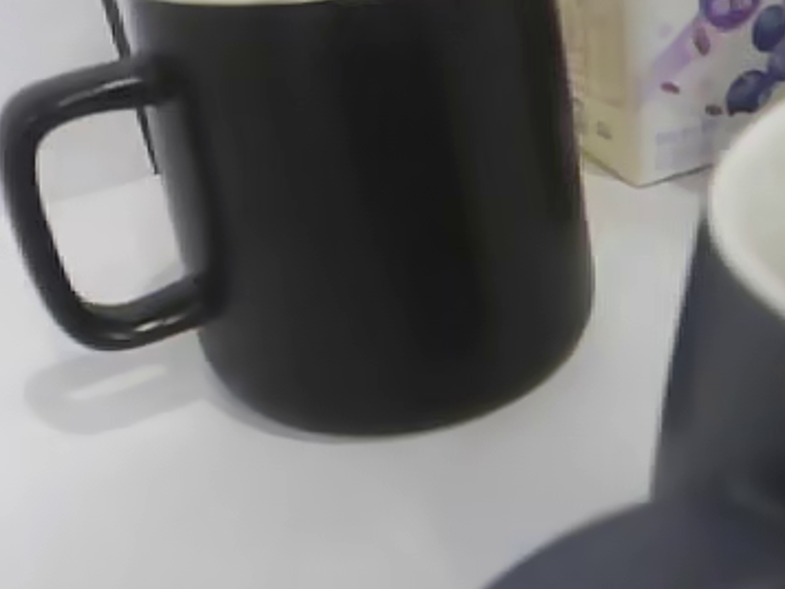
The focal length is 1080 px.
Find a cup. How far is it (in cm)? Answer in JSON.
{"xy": [356, 102], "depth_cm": 18.5}
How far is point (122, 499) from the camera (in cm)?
21.6
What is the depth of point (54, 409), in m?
0.25
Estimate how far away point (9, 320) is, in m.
0.29
